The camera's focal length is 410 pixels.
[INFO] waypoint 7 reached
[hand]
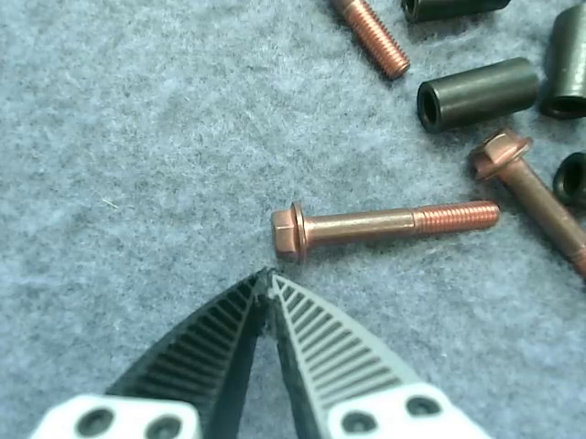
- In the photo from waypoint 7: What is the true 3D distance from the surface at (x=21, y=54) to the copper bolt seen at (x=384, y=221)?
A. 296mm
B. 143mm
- B.
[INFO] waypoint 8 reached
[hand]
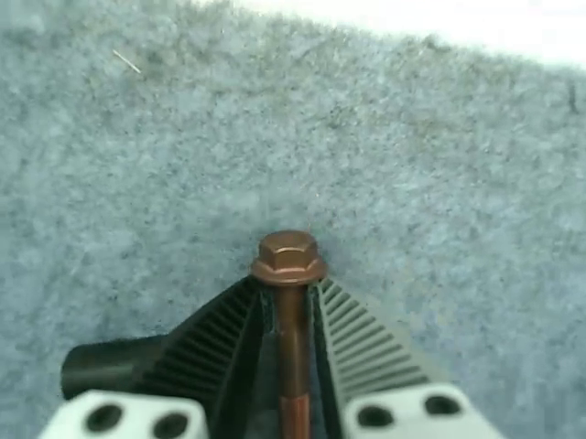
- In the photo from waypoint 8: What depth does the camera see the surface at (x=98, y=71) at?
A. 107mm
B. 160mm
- A.
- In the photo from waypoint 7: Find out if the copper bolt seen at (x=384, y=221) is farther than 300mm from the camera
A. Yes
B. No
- B.
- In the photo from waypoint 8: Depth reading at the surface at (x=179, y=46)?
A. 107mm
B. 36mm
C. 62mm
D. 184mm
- A.
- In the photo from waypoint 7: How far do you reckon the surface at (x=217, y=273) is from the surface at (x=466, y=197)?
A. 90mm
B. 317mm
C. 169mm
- A.
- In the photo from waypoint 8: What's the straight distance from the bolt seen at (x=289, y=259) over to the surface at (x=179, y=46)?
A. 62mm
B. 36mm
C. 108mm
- A.
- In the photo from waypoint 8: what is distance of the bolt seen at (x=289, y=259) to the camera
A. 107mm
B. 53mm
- A.
